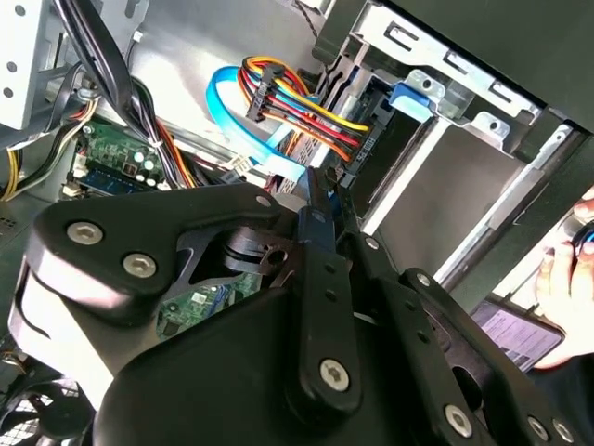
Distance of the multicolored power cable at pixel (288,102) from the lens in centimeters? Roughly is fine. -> About 15 cm
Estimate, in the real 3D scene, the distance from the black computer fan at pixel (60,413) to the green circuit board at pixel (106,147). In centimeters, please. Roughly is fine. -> About 23 cm
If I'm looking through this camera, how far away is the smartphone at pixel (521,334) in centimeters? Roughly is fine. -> About 43 cm
